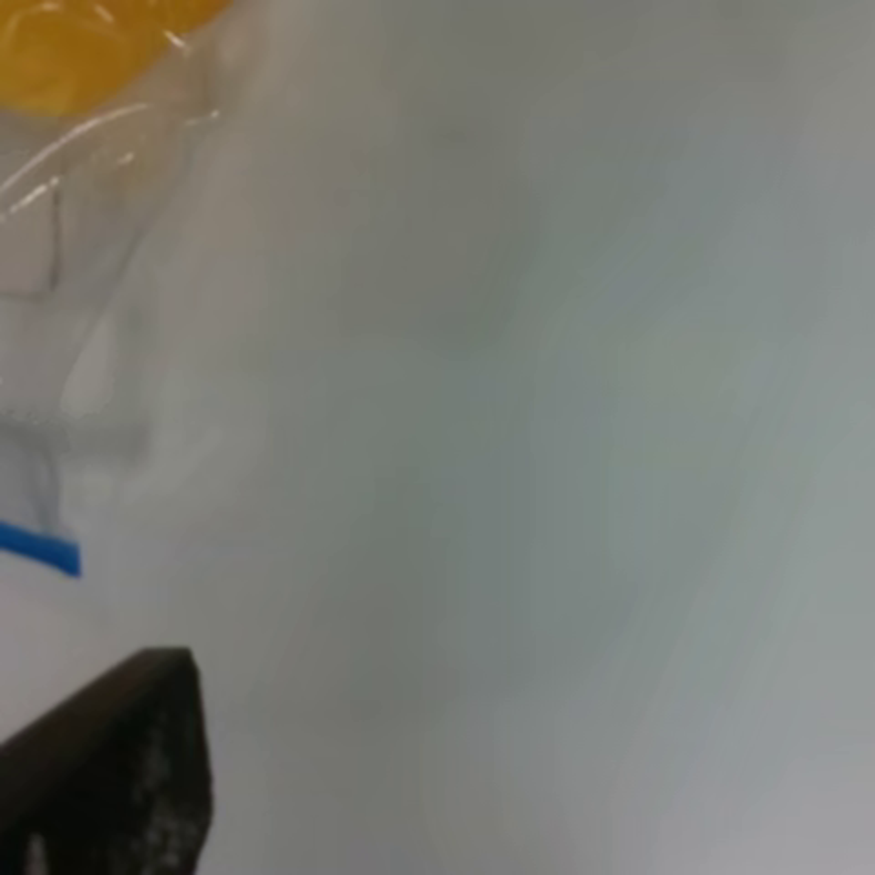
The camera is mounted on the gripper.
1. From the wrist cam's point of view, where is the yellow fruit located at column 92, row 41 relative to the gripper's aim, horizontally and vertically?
Left: 14.5 centimeters, up: 5.9 centimeters.
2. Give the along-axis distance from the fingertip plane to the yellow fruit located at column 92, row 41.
Approximately 24.3 centimeters.
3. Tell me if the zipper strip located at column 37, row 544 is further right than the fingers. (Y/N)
N.
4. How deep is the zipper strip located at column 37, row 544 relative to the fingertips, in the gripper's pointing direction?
Approximately 19.0 centimeters.
